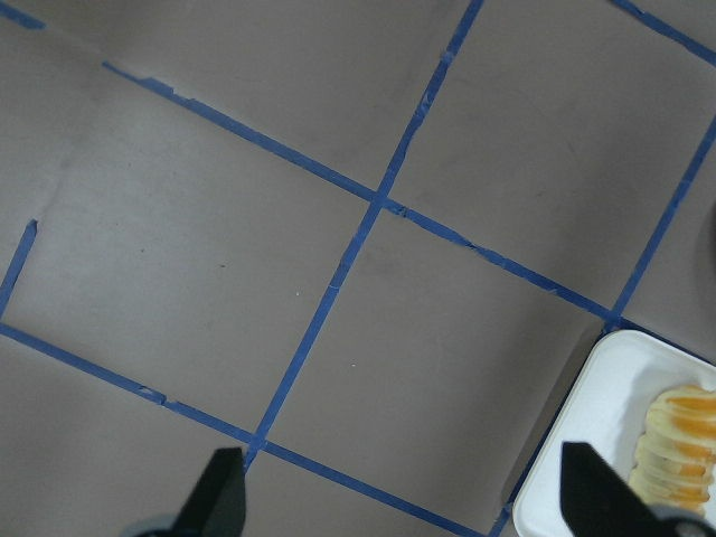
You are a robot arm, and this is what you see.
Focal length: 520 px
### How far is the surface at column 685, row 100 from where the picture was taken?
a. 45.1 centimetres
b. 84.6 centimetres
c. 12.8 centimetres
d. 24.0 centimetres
a.

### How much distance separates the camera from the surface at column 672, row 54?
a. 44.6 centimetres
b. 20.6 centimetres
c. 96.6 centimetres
a.

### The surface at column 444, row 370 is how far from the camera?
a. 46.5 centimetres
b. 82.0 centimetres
a.

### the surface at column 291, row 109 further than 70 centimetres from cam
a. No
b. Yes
a.

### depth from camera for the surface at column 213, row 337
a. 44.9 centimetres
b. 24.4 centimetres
a.

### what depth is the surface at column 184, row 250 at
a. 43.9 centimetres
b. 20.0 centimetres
a.

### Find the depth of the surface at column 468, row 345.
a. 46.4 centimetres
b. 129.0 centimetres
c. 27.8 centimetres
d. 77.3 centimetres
a.

